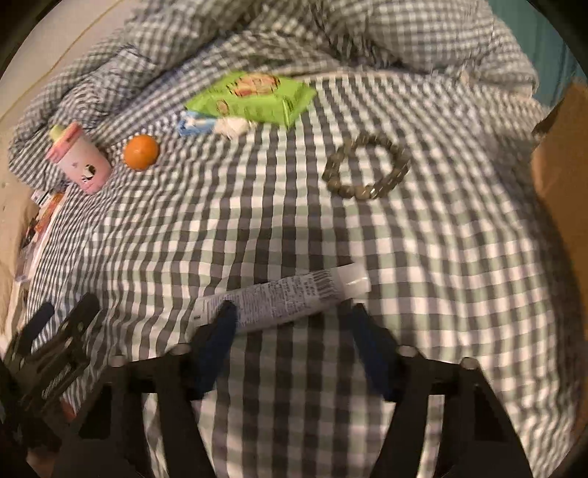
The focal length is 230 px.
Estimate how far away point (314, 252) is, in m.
0.153
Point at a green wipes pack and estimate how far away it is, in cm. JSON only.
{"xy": [254, 97], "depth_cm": 21.3}
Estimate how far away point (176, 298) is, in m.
0.157
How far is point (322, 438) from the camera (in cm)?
9.7
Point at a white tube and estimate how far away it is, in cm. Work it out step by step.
Location: (270, 304)
Endpoints: (278, 280), (287, 321)
Apparent size = √((287 − 278)² + (321 − 280)²) = 42 px
True size ≈ 2.7 cm
Distance = focal length × true size / apparent size = 230 × 2.7 / 42 = 14.8 cm
